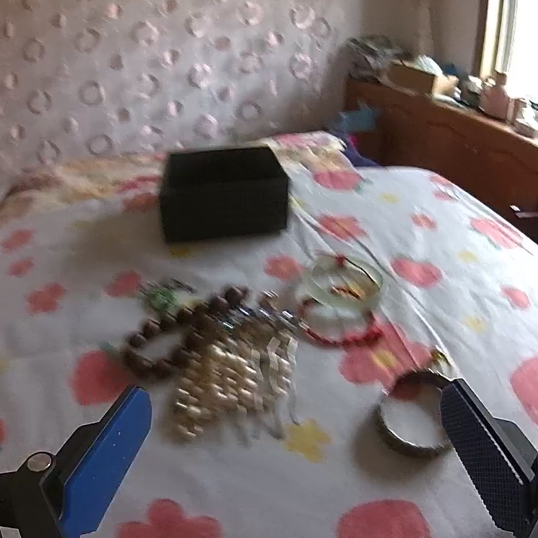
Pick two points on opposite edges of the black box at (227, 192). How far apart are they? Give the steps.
Real span ≈ 12.1 cm
Edges: (159, 199), (289, 186)
Span in pixels = √((289 − 159)² + (199 − 186)²) = 131 px
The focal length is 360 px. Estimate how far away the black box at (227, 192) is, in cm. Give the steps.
Distance = focal length × real span / span in pixels = 360 × 12.1 / 131 = 33.3 cm
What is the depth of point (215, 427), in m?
0.191
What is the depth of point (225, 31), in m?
1.646
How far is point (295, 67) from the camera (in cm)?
191.9
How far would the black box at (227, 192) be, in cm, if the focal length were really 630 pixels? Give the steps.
Distance = focal length × real span / span in pixels = 630 × 12.1 / 131 = 58.2 cm
